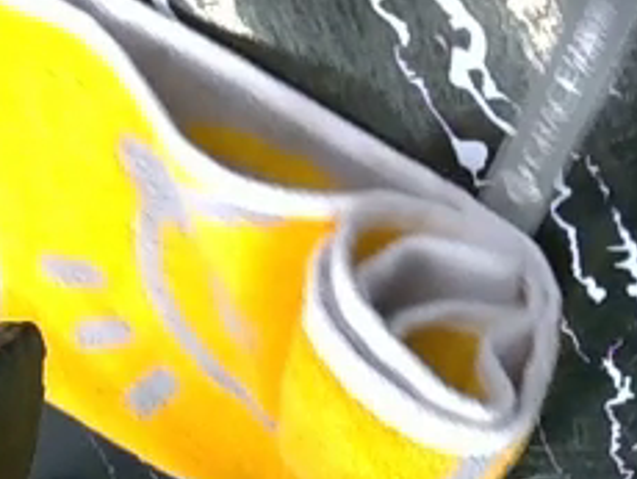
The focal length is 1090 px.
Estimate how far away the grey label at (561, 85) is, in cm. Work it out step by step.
True size ≈ 1.2 cm
Opposite edges: (540, 75), (600, 104)
Size in pixels = √((600 − 540)² + (104 − 75)²) = 67 px
Distance from the camera = focal length × true size ÷ size in pixels = 1090 × 1.2 ÷ 67 = 19.5 cm
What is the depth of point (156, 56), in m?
0.24
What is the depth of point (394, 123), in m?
0.22
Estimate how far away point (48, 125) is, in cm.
25.4
